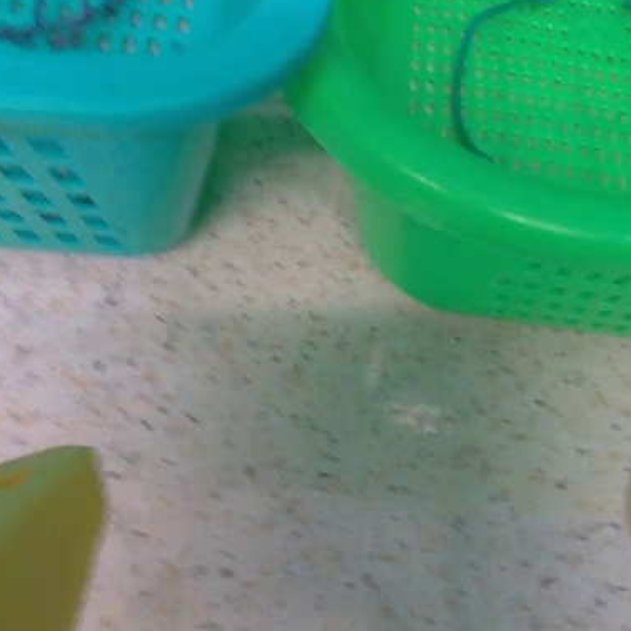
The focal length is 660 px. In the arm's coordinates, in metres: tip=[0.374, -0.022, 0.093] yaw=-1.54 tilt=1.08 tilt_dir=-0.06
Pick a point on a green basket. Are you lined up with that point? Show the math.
Green basket: at (630, 214)
Where the gripper would land if lowered straight down: (306, 571)
Error right in the picture ≈ 0.044 m
Error up in the picture ≈ 0.044 m
Picture right, in the arm's axes = (cos(yaw), sin(yaw)) = (cos(-1.54), sin(-1.54)) = (0.031, -1.000)
Picture up, in the arm's axes = (-sin(yaw), cos(yaw)) = (1.000, 0.031)
Move = error right × picture right + error up × picture up = 0.044 × (0.031, -1.000) + 0.044 × (1.000, 0.031) = (0.045, -0.043) m
Goal = tip + move = (0.374, -0.022) + (0.045, -0.043) = (0.419, -0.065) m
Length of the move = √(0.045² + (-0.043)²) = 0.062 m
Lined up (within 0.02 m)? 0.062 ≥ 0.02, so no
